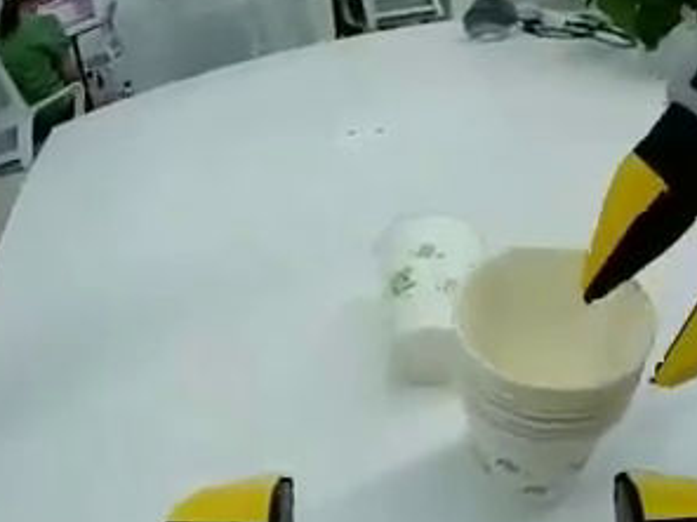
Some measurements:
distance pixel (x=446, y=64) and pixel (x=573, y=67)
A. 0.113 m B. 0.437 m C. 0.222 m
C

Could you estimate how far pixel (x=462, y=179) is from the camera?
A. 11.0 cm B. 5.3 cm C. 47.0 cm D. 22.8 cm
C

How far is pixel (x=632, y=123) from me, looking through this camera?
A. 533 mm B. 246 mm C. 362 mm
A

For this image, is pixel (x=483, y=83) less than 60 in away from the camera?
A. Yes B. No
A

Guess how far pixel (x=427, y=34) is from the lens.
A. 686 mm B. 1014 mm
B

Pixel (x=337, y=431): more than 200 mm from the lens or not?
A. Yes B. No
A

